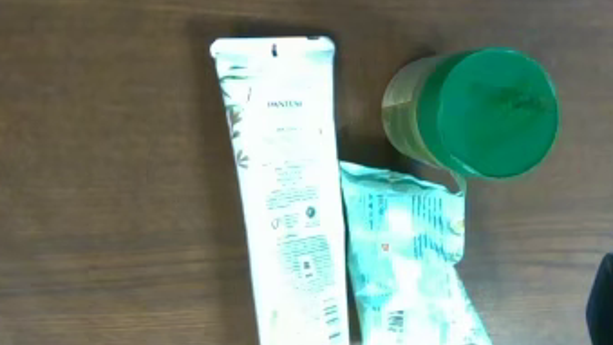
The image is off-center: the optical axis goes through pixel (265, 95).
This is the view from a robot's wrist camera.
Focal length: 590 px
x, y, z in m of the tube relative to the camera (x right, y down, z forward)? (0.006, -0.015, 0.341)
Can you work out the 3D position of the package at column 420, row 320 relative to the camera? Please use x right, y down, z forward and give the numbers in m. (0.090, 0.131, 0.339)
